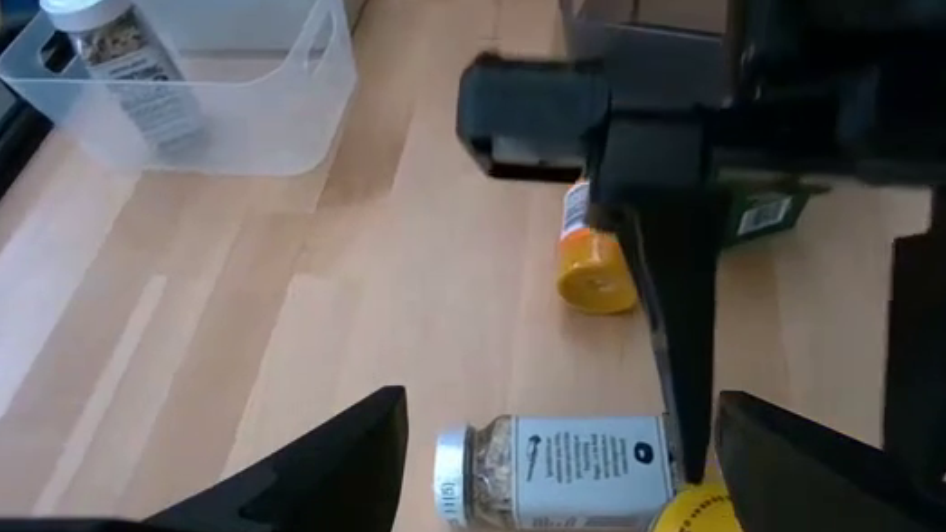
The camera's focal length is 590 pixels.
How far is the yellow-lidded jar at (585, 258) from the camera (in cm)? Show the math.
Actual size: about 6.5 cm
Edges: (564, 202), (606, 314)
Size in pixels = sqrt((606 - 564)^2 + (314 - 202)^2) = 120 px
Distance = focal length * actual size / size in pixels = 590 * 6.5 / 120 = 32.0 cm
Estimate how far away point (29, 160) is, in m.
0.447
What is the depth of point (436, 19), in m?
0.494
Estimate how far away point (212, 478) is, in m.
0.302
